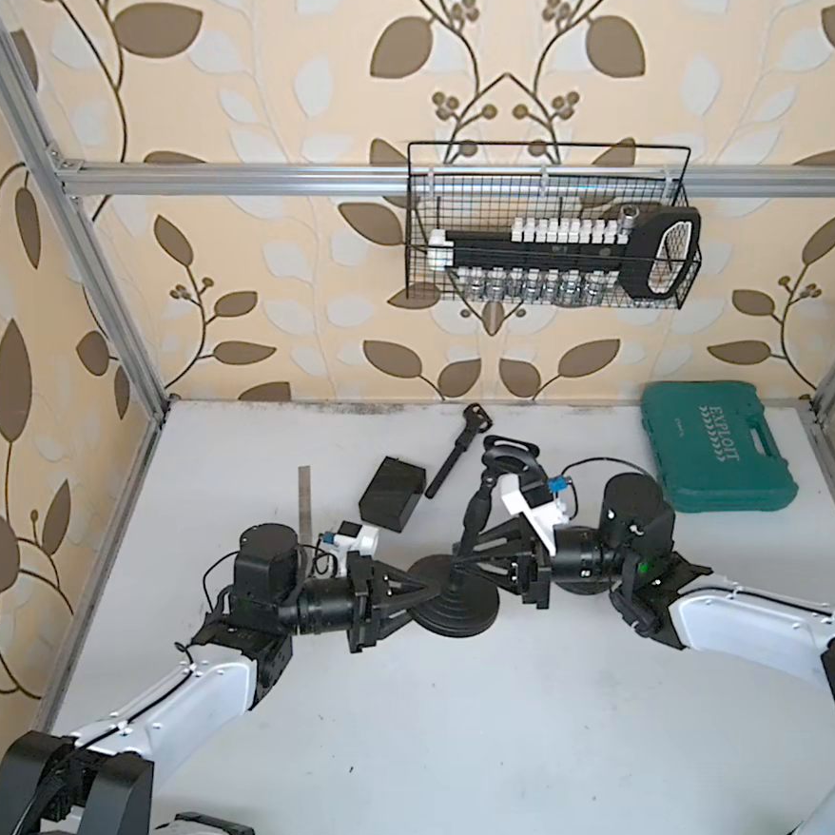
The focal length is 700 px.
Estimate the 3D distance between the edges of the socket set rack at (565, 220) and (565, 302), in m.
0.10
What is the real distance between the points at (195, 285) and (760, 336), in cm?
90.8
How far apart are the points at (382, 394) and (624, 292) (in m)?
0.50
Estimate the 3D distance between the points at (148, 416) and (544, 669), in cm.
82.4
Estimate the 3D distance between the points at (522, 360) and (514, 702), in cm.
57.2
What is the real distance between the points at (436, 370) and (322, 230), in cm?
30.9
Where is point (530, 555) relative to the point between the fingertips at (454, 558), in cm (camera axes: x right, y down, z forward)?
7.8, -0.8, -3.9
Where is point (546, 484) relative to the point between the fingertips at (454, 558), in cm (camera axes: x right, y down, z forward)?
9.1, -8.2, -6.8
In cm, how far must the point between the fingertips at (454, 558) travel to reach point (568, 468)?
16.4
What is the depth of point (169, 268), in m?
1.06
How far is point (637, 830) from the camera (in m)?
0.80
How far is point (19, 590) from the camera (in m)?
0.88
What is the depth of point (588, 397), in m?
1.25
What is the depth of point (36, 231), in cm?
94.0
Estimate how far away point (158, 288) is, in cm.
109.2
